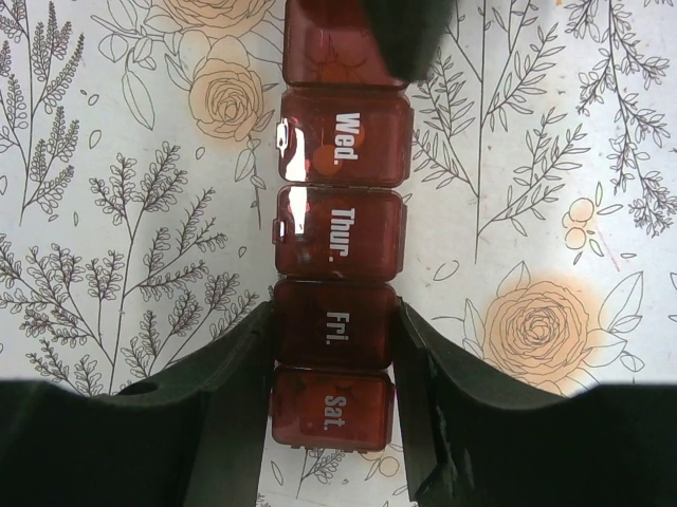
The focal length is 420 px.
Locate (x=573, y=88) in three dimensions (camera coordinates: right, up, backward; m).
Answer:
(0.083, 0.060, -0.146)

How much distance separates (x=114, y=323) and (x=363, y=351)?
9.3cm

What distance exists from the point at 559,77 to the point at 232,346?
14.1 cm

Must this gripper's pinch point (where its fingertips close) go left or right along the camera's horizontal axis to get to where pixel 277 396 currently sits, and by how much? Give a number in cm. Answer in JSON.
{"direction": "left", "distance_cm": 1.8}

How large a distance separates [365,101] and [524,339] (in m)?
0.10

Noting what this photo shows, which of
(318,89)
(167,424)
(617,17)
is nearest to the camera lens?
(167,424)

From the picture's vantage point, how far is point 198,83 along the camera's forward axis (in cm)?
14.2

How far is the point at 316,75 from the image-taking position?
11.9 centimetres

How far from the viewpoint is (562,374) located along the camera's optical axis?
6.28 inches

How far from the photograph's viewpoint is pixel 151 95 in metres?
0.14

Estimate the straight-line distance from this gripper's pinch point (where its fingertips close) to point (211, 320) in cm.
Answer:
4.6

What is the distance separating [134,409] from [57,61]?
0.480 ft

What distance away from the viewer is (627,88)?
0.480 feet

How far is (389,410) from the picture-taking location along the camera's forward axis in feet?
0.44

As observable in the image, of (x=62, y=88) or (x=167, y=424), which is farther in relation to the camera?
(x=62, y=88)

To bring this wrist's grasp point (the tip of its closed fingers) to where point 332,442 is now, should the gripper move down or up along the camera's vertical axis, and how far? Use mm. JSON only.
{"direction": "down", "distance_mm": 41}

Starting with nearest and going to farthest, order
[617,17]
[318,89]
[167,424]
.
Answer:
[167,424] → [318,89] → [617,17]

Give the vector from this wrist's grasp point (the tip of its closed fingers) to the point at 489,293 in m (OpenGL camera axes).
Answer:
(0.057, 0.006, -0.005)

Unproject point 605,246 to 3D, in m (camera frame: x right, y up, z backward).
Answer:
(0.099, 0.004, -0.153)

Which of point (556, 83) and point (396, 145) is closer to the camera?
point (396, 145)

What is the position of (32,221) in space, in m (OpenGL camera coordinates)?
(-0.109, 0.013, -0.147)

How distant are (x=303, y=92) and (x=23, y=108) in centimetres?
10.0

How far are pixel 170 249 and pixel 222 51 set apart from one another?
0.07 meters

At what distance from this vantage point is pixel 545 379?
16.0 centimetres

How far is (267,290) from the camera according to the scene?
15.2cm

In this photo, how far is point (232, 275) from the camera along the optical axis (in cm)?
15.1
